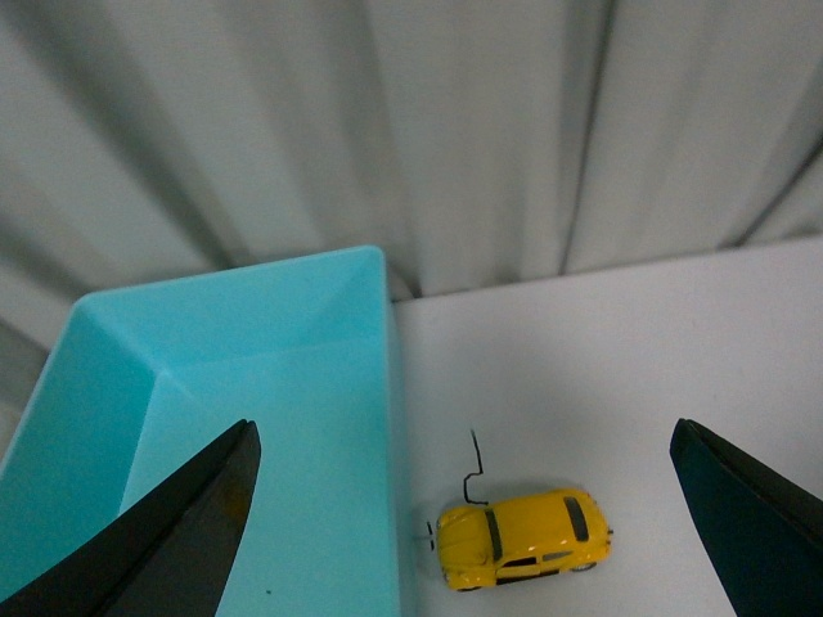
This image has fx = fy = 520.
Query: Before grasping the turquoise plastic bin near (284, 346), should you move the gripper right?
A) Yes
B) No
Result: B
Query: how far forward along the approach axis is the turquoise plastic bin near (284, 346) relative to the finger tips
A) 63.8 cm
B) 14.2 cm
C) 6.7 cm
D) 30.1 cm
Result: D
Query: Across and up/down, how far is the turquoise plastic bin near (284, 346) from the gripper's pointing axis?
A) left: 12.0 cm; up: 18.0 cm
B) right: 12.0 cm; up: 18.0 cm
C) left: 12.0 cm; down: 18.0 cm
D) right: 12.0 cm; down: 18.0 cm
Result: C
